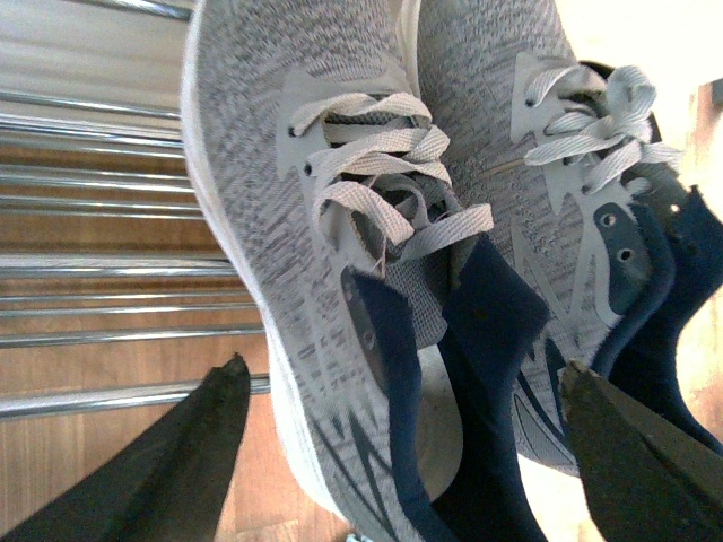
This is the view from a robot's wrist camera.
Work out whether point (573, 232) or point (49, 491) is the more distant one. Point (49, 491)
How far is point (676, 515) from me, looking through this camera? 6.7cm
Camera distance of point (85, 489)? 6.2cm
i need the depth for point (523, 26) 18.6cm
Point (101, 225) closer than 48cm to the lens? Yes or no? No
Find the distance between point (660, 147) and the camera. 16.0cm
